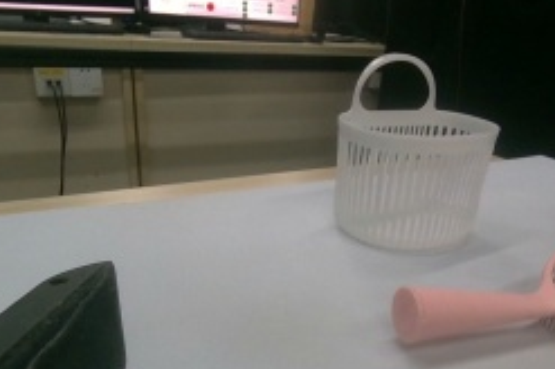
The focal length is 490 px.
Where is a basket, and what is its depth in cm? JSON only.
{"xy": [414, 154], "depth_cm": 34.8}
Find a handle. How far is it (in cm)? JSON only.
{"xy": [437, 313], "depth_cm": 25.9}
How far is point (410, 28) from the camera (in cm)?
138.8
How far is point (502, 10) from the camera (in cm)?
128.9
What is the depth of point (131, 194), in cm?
51.9
